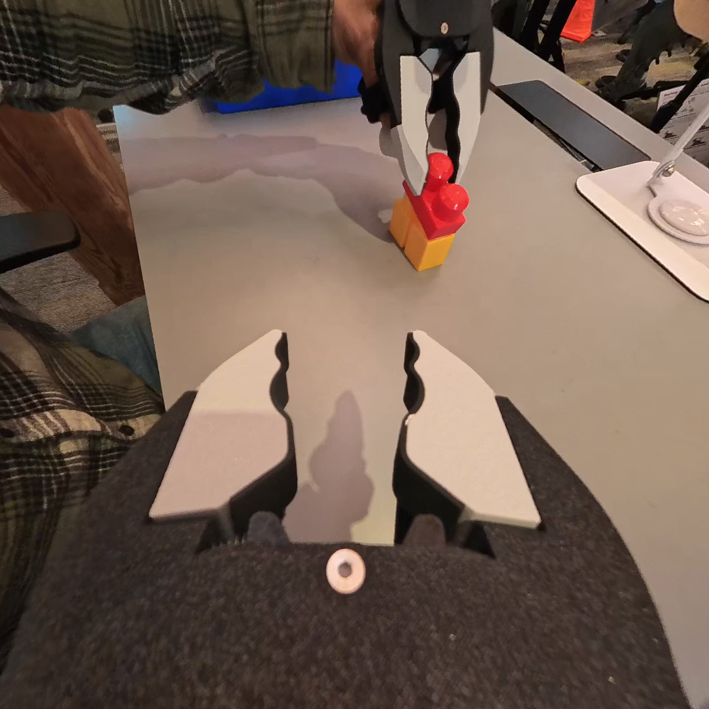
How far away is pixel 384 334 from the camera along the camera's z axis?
28.9 cm

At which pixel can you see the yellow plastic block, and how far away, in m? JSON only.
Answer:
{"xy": [421, 238], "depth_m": 0.300}

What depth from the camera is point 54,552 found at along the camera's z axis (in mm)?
206

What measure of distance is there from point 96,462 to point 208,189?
311 mm

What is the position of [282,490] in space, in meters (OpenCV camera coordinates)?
(-0.017, 0.031, 0.071)

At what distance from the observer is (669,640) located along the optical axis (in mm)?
195

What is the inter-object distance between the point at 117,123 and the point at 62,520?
1.615 ft

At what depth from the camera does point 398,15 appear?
21.7cm

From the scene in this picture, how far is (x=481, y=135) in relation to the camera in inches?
18.32

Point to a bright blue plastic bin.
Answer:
(294,93)

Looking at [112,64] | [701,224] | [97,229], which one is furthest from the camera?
[97,229]

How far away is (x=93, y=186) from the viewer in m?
0.655

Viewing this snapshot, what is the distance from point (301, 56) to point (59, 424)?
13.83 inches

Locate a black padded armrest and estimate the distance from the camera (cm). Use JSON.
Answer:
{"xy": [21, 235], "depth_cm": 38.4}

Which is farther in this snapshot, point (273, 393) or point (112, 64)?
point (112, 64)

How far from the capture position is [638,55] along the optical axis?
1814 mm

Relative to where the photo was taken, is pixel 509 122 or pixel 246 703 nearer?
pixel 246 703

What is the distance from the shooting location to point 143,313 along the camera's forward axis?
453 mm

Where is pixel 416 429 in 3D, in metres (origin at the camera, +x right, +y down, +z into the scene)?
(0.016, 0.020, 0.080)

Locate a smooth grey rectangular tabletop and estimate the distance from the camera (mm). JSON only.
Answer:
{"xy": [238, 266], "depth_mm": 316}

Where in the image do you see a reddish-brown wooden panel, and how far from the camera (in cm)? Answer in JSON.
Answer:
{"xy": [85, 177], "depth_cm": 63.6}

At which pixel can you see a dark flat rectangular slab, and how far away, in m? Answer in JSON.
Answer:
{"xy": [568, 121], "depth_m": 0.499}

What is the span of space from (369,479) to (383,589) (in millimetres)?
190
